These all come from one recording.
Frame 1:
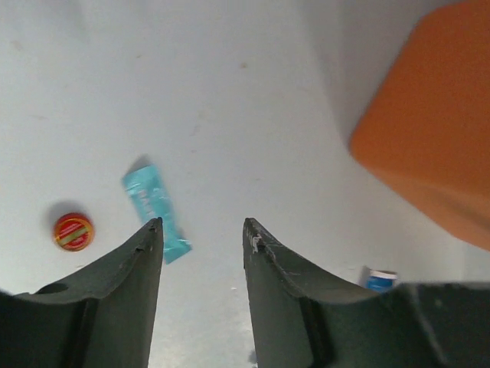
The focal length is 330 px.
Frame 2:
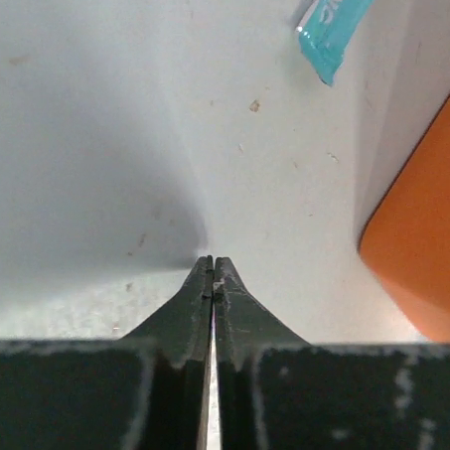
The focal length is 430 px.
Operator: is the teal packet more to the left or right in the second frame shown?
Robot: right
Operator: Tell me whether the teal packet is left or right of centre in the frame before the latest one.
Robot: left
